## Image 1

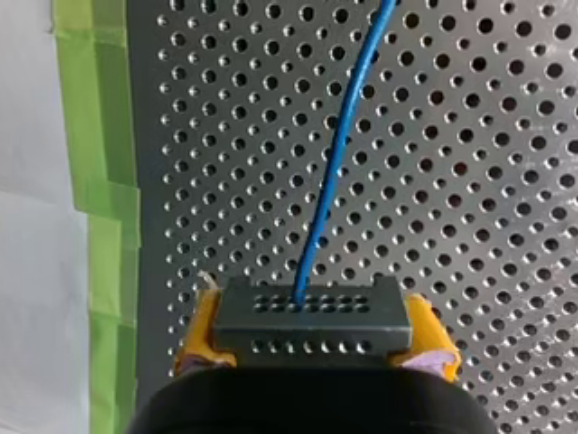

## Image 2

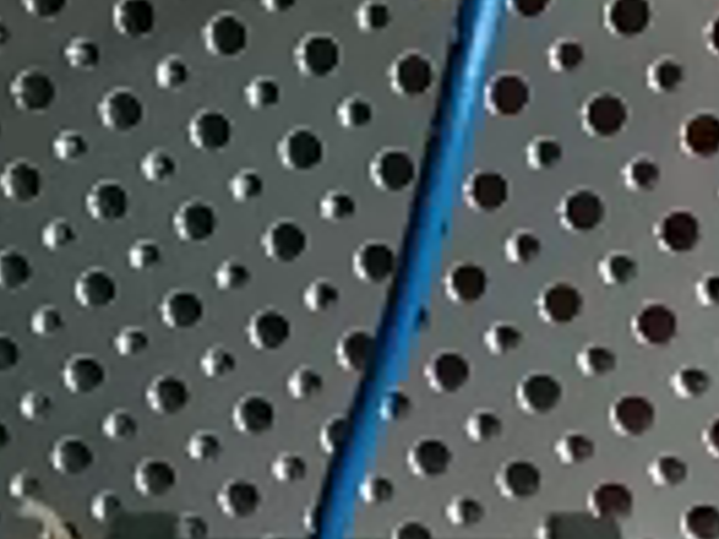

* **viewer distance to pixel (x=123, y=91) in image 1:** 36.4 cm
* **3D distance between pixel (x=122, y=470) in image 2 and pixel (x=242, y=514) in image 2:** 2.9 cm
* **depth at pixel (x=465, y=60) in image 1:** 30.8 cm
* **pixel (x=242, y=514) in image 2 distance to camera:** 36.8 cm
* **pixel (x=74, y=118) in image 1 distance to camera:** 37.9 cm
